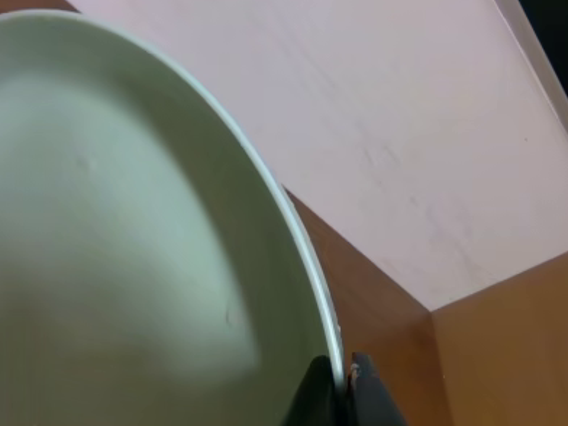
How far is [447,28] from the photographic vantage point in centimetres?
51.8

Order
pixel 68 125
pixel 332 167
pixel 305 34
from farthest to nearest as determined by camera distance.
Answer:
1. pixel 332 167
2. pixel 305 34
3. pixel 68 125

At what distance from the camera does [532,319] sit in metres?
0.736

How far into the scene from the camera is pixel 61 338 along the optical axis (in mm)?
132

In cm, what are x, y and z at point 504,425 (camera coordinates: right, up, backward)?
(33.6, -32.3, -67.8)

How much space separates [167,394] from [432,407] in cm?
69.0

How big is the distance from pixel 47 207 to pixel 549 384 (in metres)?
0.753

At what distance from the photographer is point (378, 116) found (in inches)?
23.63

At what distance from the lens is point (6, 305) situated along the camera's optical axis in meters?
0.137

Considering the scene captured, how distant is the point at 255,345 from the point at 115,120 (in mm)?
64

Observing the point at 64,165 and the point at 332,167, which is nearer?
the point at 64,165

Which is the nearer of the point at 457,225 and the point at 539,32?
the point at 539,32

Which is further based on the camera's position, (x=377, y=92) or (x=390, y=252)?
(x=390, y=252)

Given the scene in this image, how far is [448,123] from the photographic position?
60.4cm

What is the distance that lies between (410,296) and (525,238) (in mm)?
229

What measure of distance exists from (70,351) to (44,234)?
0.032 metres

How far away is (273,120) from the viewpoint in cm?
61.0

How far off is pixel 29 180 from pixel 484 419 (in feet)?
2.511

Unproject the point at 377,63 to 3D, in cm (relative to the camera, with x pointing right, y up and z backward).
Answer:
(11.1, 17.7, -54.9)

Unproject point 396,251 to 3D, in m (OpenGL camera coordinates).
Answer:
(0.191, -0.065, -0.779)

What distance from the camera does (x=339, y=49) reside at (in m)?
0.539

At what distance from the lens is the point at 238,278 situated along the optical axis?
111 mm

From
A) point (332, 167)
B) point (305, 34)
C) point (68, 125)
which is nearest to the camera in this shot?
point (68, 125)
